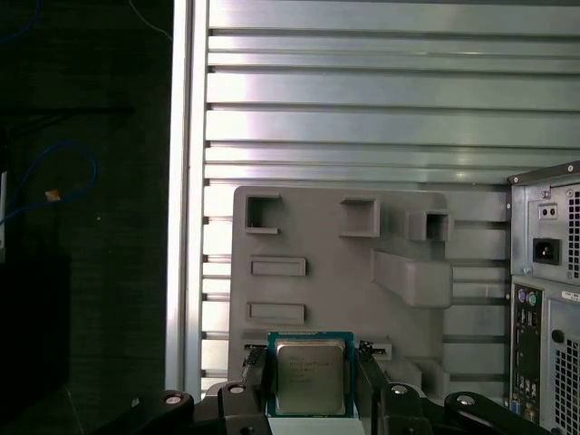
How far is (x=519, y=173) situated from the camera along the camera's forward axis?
1.160 feet

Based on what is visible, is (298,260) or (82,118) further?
(82,118)

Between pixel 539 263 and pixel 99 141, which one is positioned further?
pixel 99 141

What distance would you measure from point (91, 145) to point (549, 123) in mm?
1300

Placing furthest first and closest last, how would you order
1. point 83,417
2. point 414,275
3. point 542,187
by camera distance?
point 83,417, point 542,187, point 414,275

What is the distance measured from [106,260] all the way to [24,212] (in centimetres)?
33.7

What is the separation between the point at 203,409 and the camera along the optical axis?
0.108 metres

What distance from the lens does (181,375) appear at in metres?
0.375

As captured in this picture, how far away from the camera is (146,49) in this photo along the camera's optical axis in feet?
4.041

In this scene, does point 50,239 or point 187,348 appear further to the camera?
point 50,239

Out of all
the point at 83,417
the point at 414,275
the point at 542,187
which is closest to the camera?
the point at 414,275

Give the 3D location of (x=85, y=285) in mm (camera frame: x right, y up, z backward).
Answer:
(-699, -215, -1226)

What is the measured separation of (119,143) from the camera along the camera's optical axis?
1.236 meters

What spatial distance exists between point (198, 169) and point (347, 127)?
16.2 centimetres

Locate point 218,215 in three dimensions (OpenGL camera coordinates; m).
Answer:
(-0.073, 0.008, -0.378)

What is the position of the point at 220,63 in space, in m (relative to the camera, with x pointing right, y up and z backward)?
(-0.072, 0.169, -0.380)

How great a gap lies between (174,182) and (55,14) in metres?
1.313

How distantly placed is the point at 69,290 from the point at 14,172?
1.485 feet

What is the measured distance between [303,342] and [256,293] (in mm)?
213

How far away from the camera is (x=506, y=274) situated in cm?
37.3

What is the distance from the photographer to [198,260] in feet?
1.231

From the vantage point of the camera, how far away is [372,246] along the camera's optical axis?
36.7cm

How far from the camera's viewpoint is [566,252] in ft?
1.014
